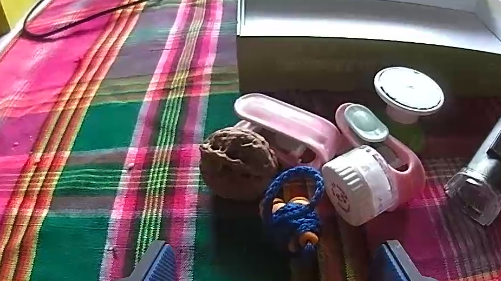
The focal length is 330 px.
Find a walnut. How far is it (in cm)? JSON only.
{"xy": [238, 161], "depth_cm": 12.3}
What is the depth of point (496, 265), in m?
0.12
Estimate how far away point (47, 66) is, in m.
0.21
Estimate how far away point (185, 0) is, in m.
0.27
